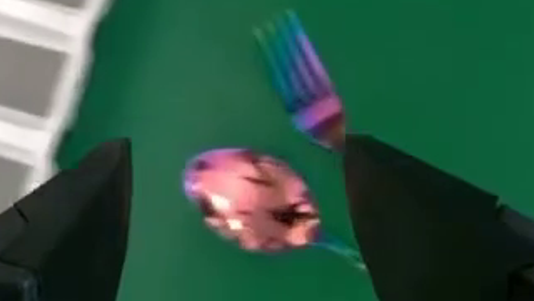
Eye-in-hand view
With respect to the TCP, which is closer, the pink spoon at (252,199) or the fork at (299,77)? the pink spoon
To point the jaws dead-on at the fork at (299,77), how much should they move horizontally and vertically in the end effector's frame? right 45 mm; down 40 mm
